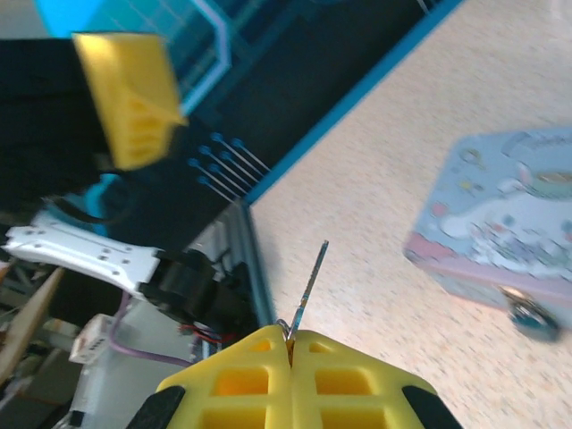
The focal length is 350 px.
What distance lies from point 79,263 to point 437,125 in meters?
0.49

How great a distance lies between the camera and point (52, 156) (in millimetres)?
158

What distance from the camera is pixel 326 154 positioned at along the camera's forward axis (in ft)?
2.03

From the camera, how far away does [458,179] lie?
0.29m

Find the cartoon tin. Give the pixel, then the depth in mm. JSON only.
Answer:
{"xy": [509, 234], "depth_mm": 236}

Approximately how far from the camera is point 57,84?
15.6cm

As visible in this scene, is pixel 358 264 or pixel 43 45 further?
pixel 358 264

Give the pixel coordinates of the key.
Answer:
(308, 284)

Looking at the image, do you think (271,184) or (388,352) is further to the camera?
(271,184)

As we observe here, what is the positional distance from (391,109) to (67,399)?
3027 mm

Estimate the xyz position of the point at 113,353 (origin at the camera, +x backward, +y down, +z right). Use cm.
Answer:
(-78.9, 30.8, -39.4)

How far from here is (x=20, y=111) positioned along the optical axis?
0.491 ft

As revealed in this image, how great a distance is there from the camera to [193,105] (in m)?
0.66

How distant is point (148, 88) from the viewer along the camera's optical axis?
116mm

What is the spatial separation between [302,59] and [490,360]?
1.899ft

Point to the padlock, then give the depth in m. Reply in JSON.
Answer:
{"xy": [528, 318], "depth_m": 0.239}

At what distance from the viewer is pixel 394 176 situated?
1.521 ft

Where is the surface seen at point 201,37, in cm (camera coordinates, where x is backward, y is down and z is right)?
(-60.3, -31.3, -14.9)

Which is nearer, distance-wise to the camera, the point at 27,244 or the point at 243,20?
the point at 27,244

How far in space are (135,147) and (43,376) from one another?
2971mm
